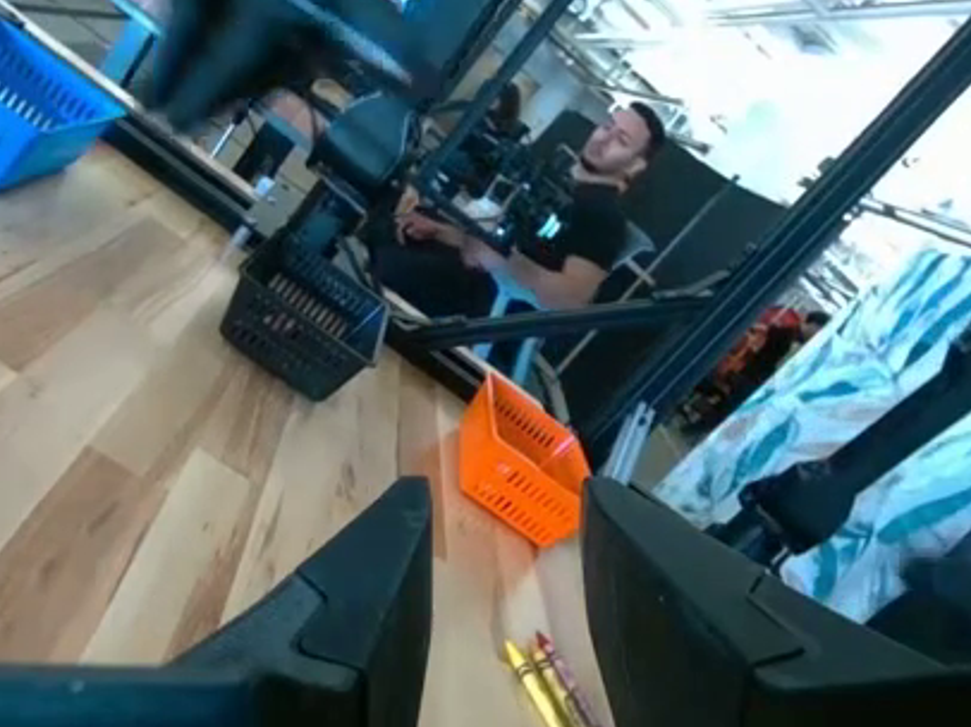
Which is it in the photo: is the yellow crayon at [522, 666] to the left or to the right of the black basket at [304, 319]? right
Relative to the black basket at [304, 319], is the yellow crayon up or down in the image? down
